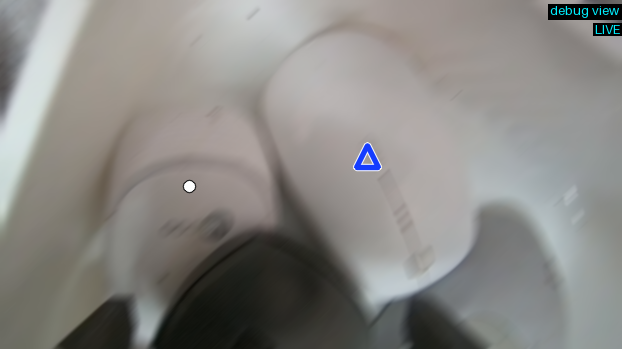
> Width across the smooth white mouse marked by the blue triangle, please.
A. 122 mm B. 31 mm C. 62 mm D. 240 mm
C.
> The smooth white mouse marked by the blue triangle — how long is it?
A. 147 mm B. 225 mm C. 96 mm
C.
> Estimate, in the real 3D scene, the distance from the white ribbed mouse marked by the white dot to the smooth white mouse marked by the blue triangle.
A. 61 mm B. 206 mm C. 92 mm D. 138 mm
A.
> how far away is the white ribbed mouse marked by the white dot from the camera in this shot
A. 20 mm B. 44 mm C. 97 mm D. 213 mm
C.
